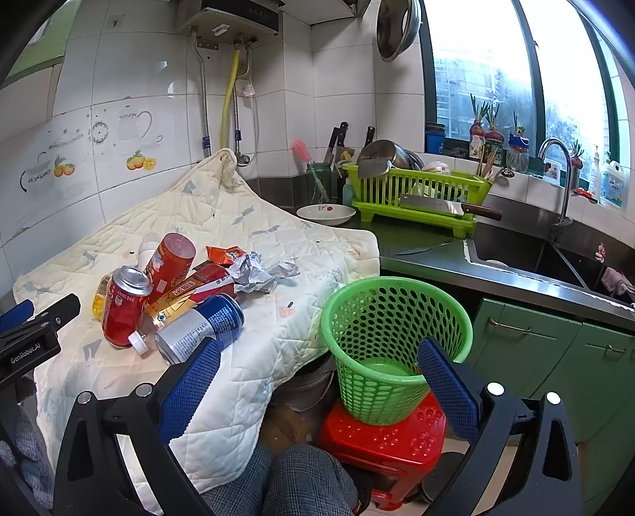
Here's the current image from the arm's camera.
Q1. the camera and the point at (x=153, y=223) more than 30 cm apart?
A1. Yes.

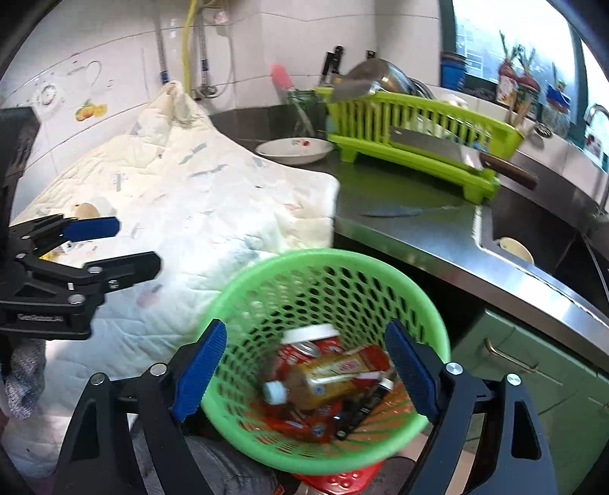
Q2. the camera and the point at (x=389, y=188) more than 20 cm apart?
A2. Yes.

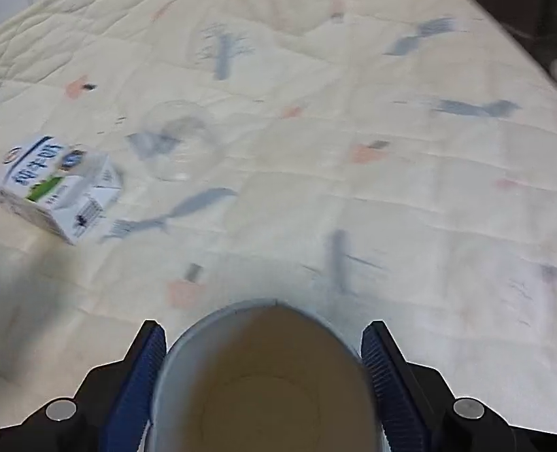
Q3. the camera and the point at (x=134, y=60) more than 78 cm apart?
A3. No.

